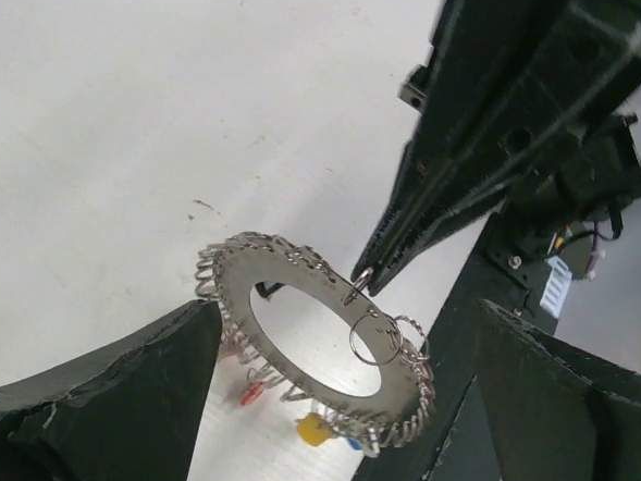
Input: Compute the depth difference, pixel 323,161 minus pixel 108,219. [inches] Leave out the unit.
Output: 3.4
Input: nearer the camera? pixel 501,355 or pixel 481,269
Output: pixel 501,355
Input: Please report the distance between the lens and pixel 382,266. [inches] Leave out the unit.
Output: 7.6
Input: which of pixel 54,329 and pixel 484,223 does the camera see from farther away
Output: pixel 484,223
